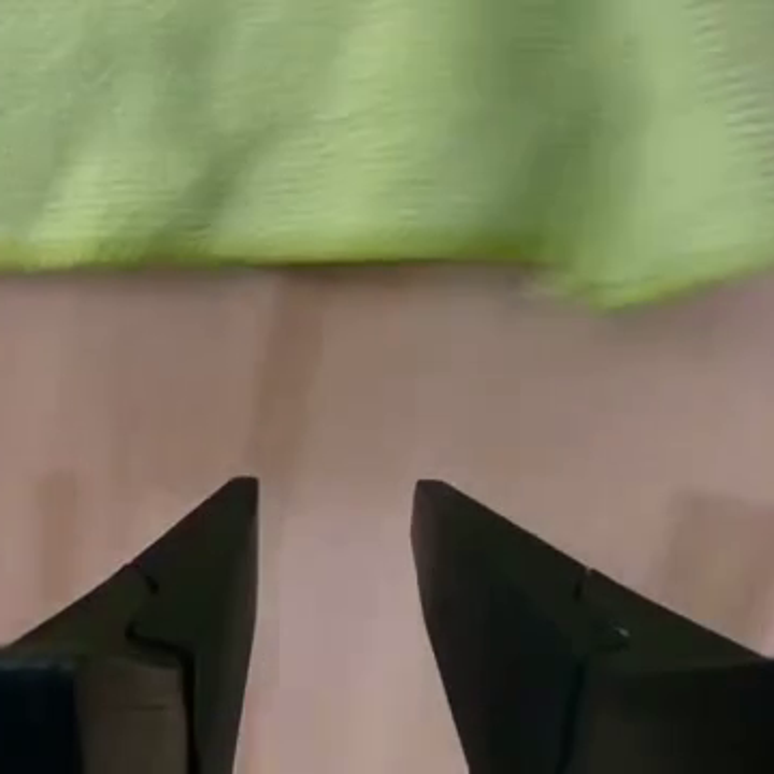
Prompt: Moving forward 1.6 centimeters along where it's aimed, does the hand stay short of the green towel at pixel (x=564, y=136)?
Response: Yep

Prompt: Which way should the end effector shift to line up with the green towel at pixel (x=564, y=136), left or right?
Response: Right

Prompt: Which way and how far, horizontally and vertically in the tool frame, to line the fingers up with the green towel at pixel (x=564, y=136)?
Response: Right by 4.0 centimeters, up by 5.6 centimeters

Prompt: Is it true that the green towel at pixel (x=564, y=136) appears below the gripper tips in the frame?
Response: Nope

